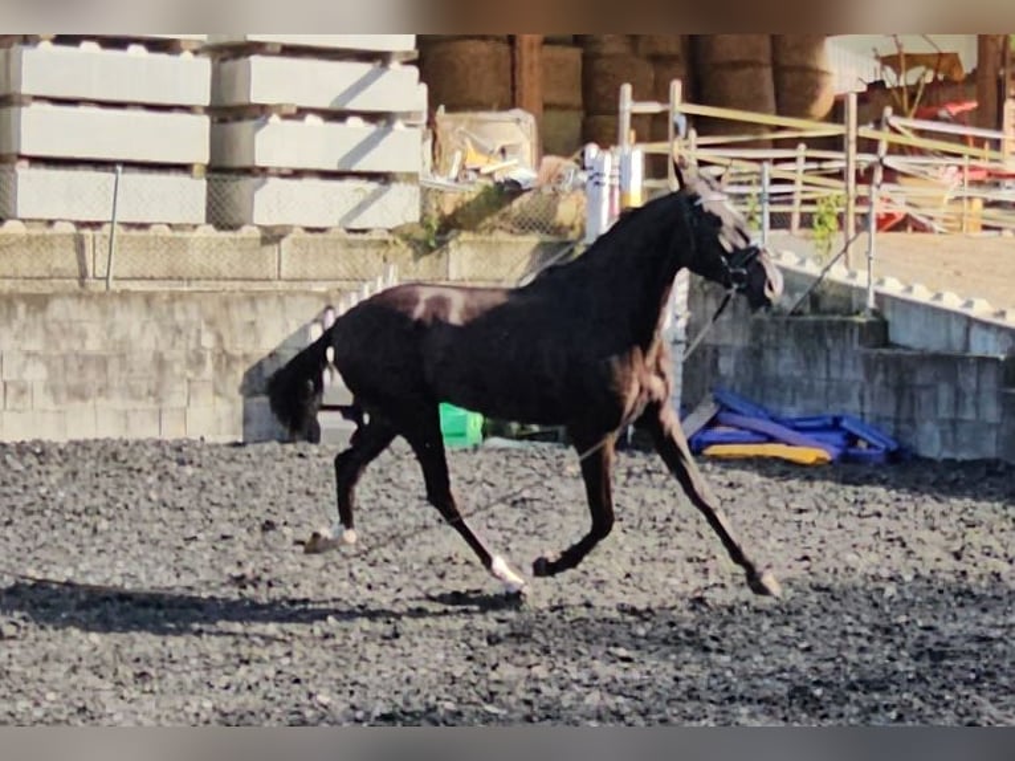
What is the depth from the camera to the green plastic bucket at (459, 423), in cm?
1410.2
